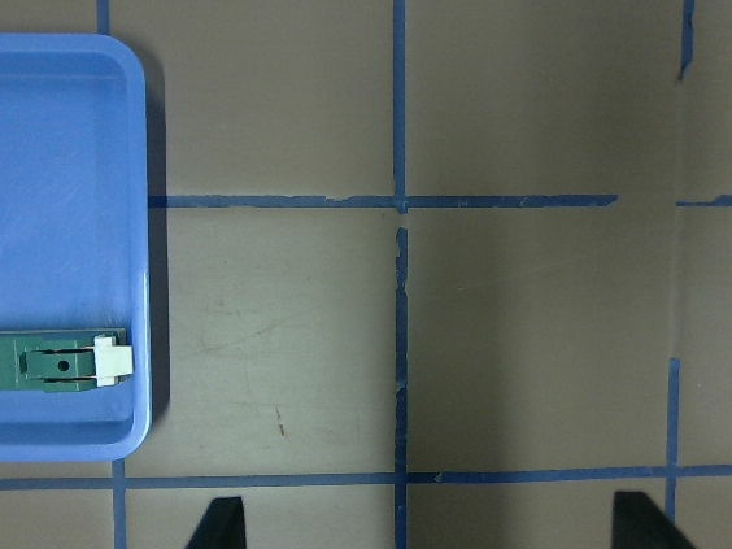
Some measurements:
> Tell me how far into the scene the surface at [730, 11] sits, measured from the camera.
a. 24 centimeters
b. 50 centimeters
b. 50 centimeters
> Can you tell how far the surface at [541, 273] is from the camera?
a. 106 centimeters
b. 74 centimeters
c. 153 centimeters
d. 51 centimeters
d. 51 centimeters
> Estimate the distance between the camera and the surface at [177, 387].
a. 51 centimeters
b. 83 centimeters
a. 51 centimeters
> Range to the surface at [390, 332]?
a. 73 centimeters
b. 51 centimeters
b. 51 centimeters
